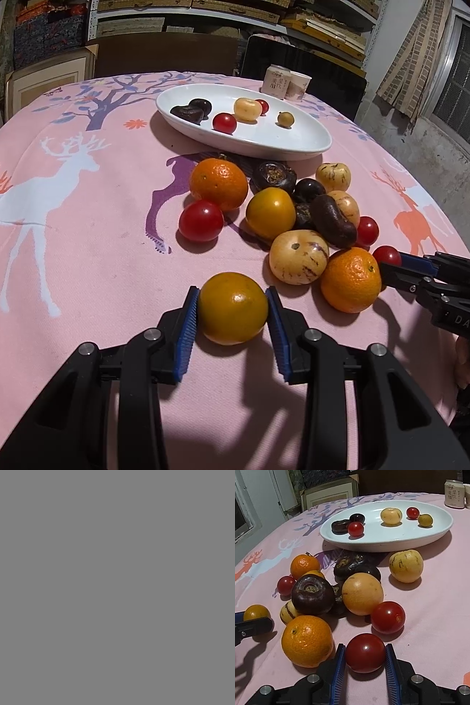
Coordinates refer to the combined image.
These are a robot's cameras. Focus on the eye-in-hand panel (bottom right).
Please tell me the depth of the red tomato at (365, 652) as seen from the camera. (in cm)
The depth is 10.5cm.

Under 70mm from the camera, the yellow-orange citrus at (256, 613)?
Nope

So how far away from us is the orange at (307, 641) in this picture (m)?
The orange at (307, 641) sits about 0.113m away.

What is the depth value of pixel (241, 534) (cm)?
Pixel (241, 534) sits about 115.4cm away.

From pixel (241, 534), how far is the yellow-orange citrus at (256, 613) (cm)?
Best guess: 143.9cm.

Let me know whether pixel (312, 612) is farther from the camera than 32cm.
Nope

